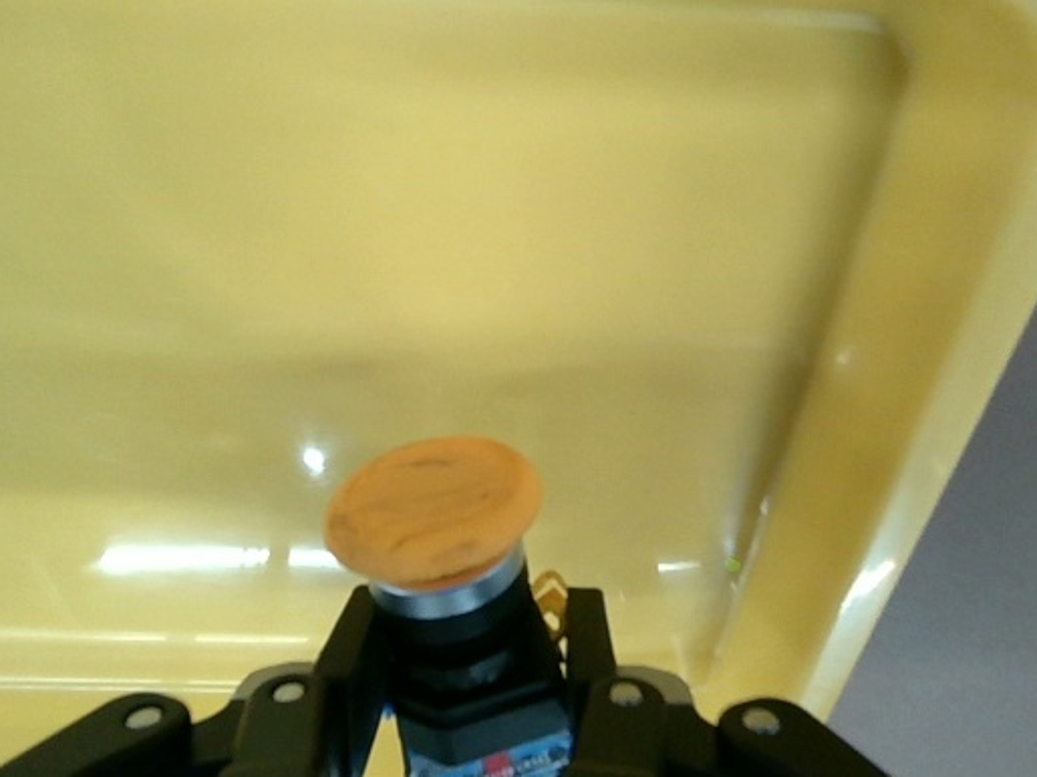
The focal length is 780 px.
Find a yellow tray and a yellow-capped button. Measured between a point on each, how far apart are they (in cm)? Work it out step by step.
Yellow tray: pixel (389, 168), depth ≈ 15.4 cm
Yellow-capped button: pixel (433, 514), depth ≈ 14.5 cm
Gap across the image ≈ 6.7 cm
Depth gap = 15.4 - 14.5 = 0.9 cm
Distance = √(gap across the image² + depth gap²) = √(6.7² + 0.9²) = 6.8 cm
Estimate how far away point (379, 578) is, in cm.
13.9
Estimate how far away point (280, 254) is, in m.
0.164
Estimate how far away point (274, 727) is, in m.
0.109
